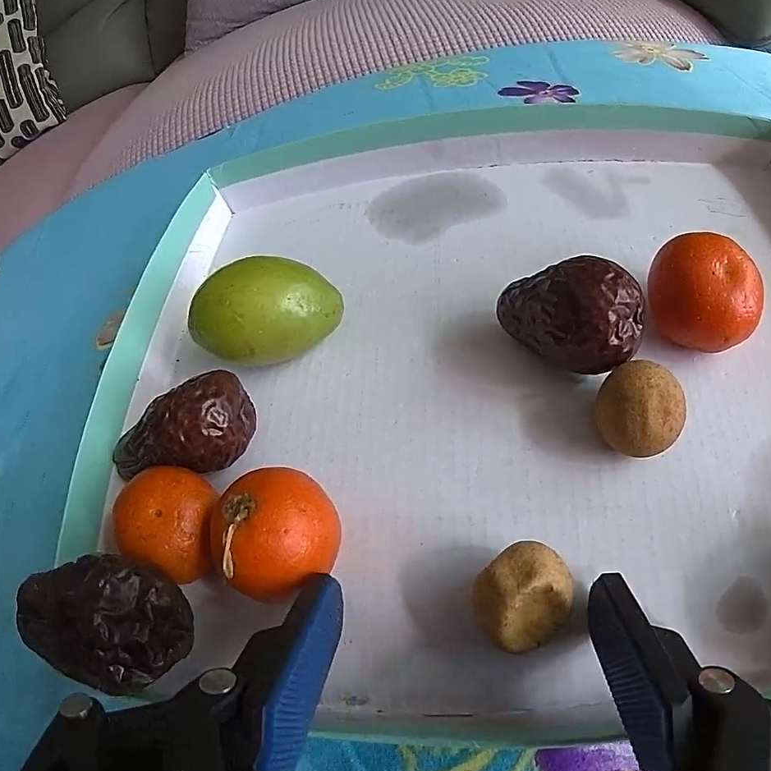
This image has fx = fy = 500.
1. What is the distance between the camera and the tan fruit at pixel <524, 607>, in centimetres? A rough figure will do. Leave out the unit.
11
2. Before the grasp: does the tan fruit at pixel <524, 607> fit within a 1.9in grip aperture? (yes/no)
Yes
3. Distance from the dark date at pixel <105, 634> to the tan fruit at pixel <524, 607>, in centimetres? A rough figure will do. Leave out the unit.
10
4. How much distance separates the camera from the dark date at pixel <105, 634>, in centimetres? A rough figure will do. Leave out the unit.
9
